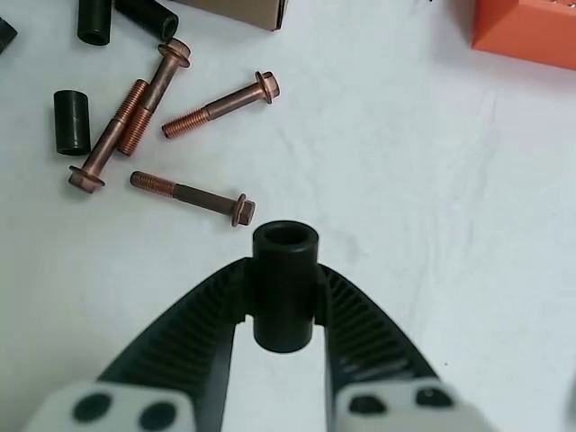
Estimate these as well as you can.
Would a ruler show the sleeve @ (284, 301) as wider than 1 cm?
yes

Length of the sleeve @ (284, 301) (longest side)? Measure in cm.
4.5

